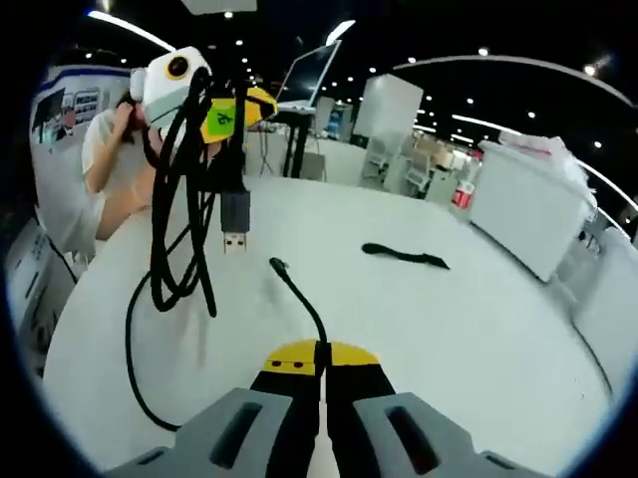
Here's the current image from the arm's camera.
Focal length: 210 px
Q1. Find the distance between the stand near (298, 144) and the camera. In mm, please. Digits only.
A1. 722

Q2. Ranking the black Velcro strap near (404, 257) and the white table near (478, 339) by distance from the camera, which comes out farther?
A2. black Velcro strap

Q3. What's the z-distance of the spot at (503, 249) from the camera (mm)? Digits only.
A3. 456

